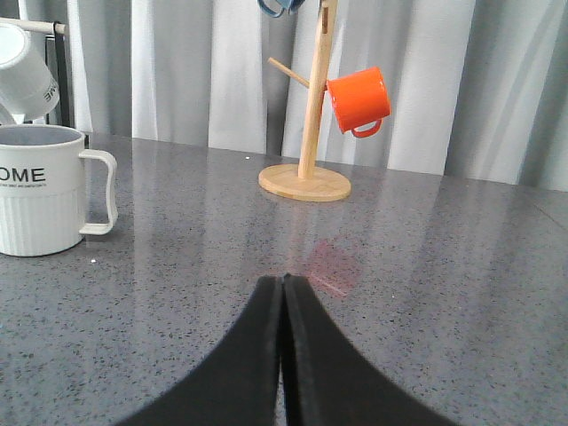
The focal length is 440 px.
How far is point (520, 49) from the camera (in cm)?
65.3
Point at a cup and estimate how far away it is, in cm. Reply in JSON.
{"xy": [42, 168], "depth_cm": 34.9}
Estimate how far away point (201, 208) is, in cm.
51.0
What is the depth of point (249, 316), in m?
0.093
